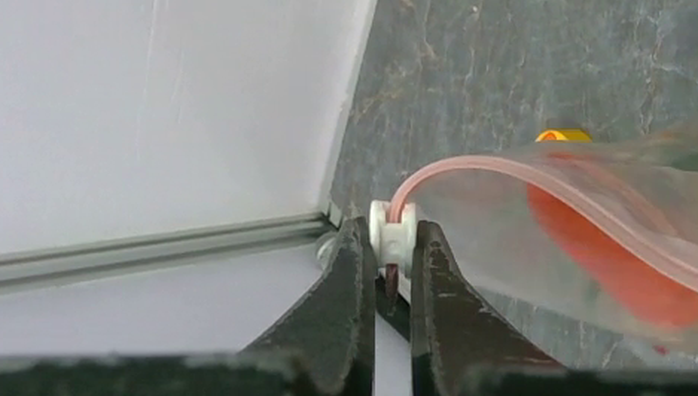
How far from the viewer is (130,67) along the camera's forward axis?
0.65 meters

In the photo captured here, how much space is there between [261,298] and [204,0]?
0.34 meters

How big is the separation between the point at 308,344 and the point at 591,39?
485mm

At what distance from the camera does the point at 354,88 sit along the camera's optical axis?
2.536ft

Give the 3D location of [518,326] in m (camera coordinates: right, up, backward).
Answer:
(0.158, -0.119, -0.596)

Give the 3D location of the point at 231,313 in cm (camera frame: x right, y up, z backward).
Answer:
(-12.7, -12.6, -73.4)

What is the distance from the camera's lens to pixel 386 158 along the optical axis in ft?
2.41

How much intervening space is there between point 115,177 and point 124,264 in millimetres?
100

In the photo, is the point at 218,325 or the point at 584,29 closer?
the point at 584,29

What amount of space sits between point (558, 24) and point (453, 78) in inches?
5.33

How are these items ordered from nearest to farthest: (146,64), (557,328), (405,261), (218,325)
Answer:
(405,261) < (557,328) < (146,64) < (218,325)

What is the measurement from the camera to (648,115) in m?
0.46

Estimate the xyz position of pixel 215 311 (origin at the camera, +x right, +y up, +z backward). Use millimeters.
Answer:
(-144, -123, -731)

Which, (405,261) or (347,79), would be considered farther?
(347,79)

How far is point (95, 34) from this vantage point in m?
0.62

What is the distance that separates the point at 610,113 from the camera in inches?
19.31

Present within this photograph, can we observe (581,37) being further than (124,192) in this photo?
No

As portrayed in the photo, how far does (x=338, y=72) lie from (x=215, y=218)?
0.764 ft

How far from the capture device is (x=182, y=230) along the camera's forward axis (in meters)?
0.79

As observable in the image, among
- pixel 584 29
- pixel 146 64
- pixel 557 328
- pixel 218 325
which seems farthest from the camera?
pixel 218 325

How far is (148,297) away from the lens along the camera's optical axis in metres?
0.72

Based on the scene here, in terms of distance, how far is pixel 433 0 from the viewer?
641 millimetres

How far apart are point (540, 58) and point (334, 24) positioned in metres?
0.29
